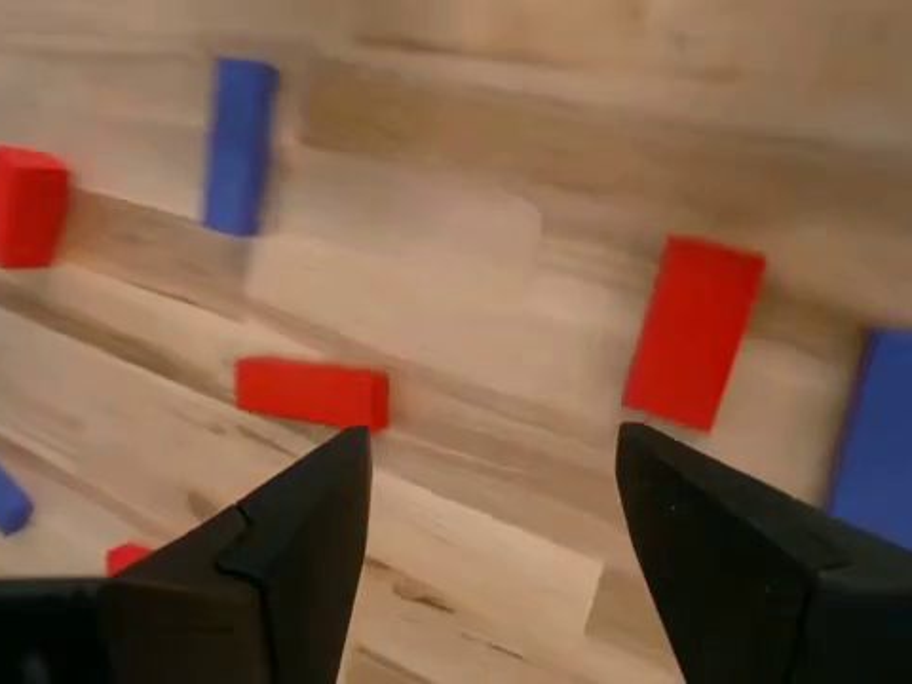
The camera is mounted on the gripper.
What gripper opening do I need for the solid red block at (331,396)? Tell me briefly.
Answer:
That'd be about 2.6 centimetres.
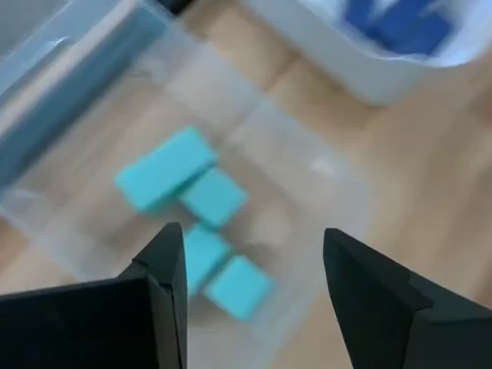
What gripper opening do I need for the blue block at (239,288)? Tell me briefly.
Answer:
That'd be about 3.1 centimetres.
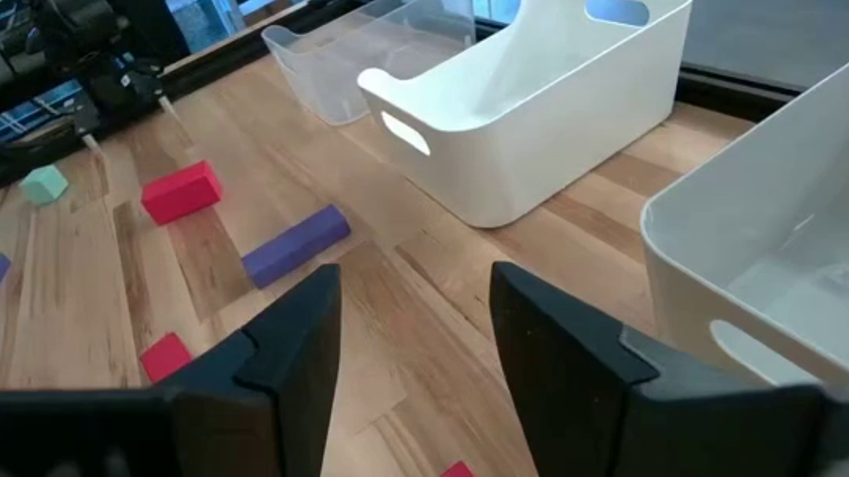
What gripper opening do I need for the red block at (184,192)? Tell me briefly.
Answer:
That'd be about 3.7 centimetres.
